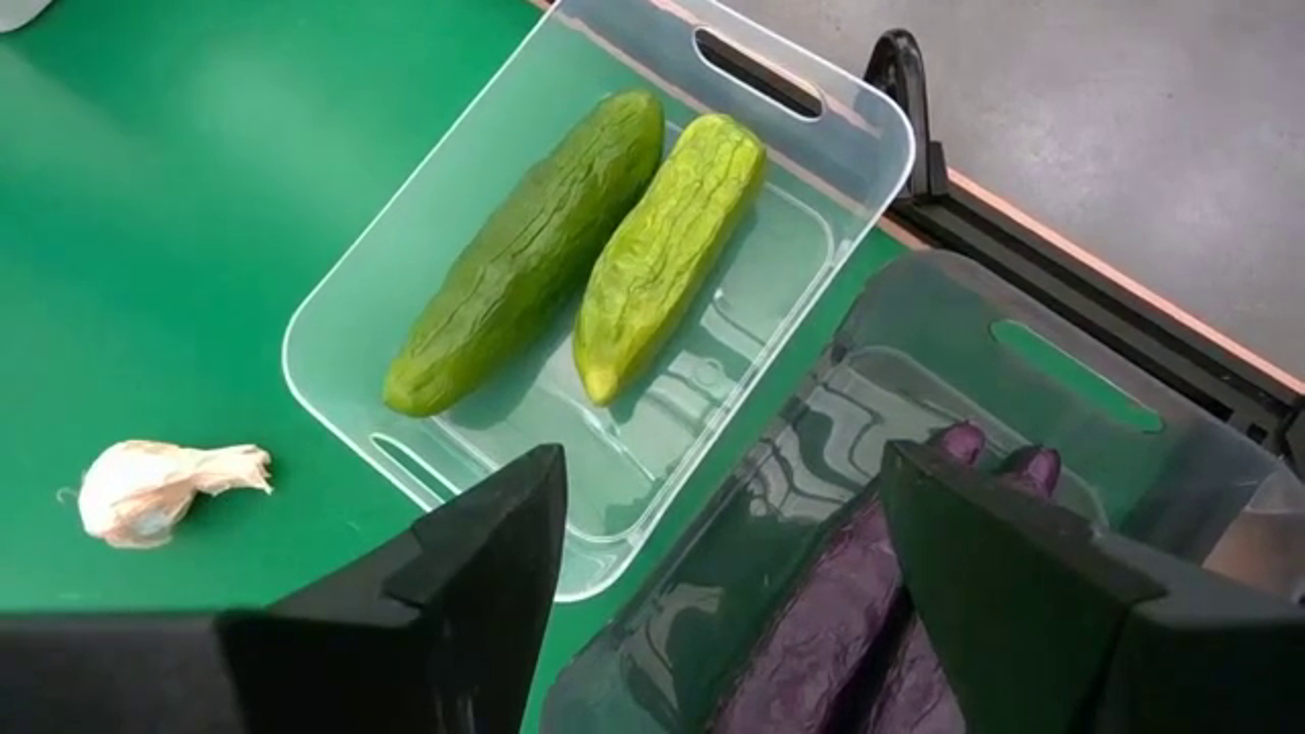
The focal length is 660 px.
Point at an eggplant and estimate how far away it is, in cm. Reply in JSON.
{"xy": [804, 661], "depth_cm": 21.3}
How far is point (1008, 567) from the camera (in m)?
0.072
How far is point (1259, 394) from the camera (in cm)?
24.1
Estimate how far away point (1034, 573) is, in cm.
6.7
